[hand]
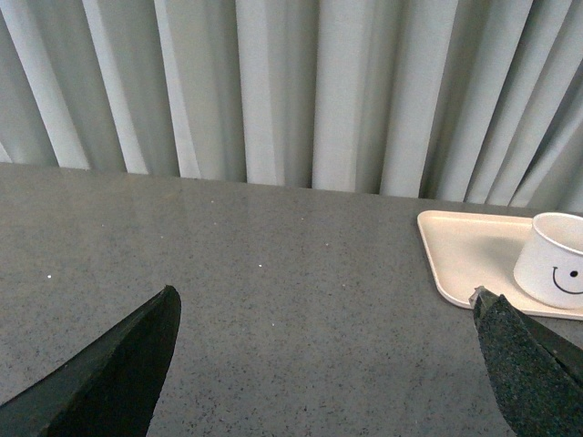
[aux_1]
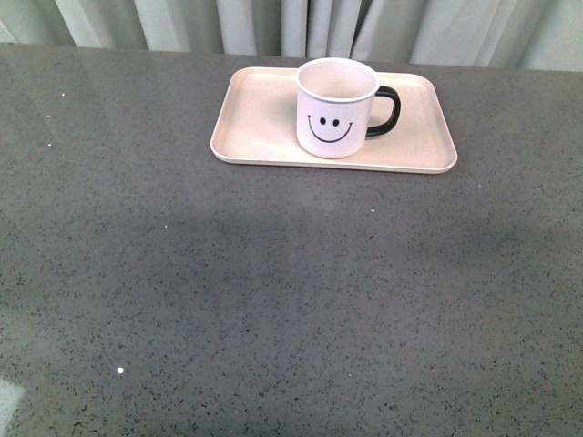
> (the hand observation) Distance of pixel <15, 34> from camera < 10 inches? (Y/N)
N.
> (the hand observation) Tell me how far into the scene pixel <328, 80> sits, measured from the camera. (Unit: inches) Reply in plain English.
That's 22.5 inches.
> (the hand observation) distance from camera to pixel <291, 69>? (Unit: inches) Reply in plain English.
It's 23.5 inches away.
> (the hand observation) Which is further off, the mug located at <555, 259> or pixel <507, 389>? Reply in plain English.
The mug located at <555, 259> lies farther out.
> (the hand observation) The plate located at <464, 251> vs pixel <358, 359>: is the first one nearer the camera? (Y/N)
N.
